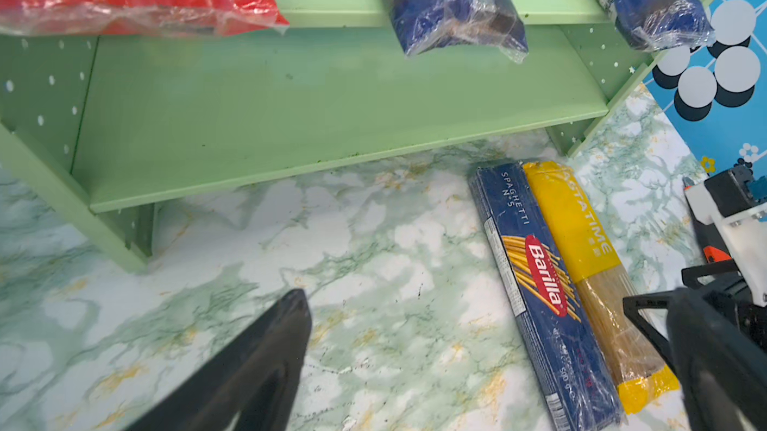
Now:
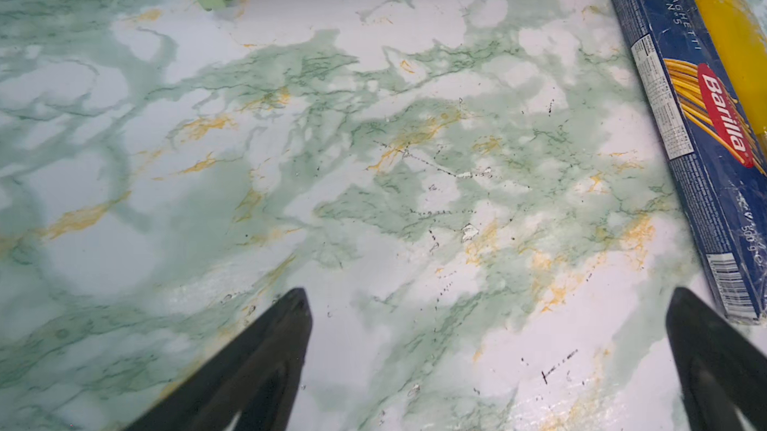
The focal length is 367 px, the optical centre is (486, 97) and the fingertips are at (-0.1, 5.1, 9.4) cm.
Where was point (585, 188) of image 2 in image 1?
[448, 358]
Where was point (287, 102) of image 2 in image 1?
[194, 338]
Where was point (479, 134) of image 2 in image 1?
[359, 330]
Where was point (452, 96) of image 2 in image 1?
[337, 300]
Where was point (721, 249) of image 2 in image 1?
[551, 391]
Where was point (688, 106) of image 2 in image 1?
[519, 273]
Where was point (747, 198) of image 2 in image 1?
[561, 344]
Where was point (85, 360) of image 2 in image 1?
out of view
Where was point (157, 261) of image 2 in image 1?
out of view
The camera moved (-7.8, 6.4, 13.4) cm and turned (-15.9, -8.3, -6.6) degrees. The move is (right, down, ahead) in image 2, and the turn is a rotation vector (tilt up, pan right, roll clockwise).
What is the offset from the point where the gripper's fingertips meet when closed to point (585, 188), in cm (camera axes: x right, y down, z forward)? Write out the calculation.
In image 1: (448, 358)
Lens distortion: small
Corrected for the turn = (448, 358) rotated by (15.9, 8.3, 6.6) degrees = (483, 224)
Disparity in x = 483 - 585 = -102 px
Pixels from centre = 483 - 486 = -3 px
Depth = (focal length · move right - pixels from centre · move ahead) / disparity = (367 · (-7.8) - (-3) · 13.4) / (-102) = (-2862.6 - (-40.2)) / (-102) = -2822.4 / (-102) = 27.7 cm
Right of the camera ≈ 7.5 cm
Down from the camera ≈ 6.4 cm
Offset = (right, down, depth) - fingertips = (7.5, 6.4, 27.7) - (-0.1, 5.1, 9.4) = (7.6, 1.3, 18.3) cm
Between the fingers? no
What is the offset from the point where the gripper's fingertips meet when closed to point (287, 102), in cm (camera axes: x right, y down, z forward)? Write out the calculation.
In image 1: (194, 338)
Lens distortion: small, but non-square pixels can throw off triangulation
Estimated depth ≈ 24.1 cm
Right of the camera = (x - centre x) · depth / focal length = (287 - 486) · 24.1 / 367 = -13.1 cm
Down from the camera = (y - centre y) · depth / focal length = (102 - 97) · 24.1 / 367 = 0.3 cm
Offset = (right, down, depth) - fingertips = (-13.1, 0.3, 24.1) - (-0.1, 5.1, 9.4) = (-13.0, -4.8, 14.7) cm
Between the fingers? no
